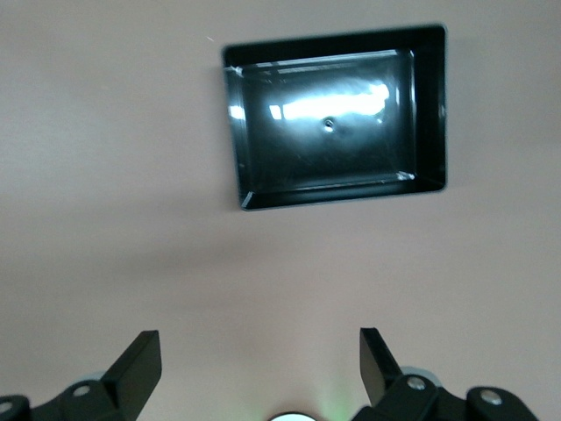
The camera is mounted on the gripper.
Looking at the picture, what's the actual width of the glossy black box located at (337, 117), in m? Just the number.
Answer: 0.34
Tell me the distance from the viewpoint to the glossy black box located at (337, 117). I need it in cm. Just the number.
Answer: 59
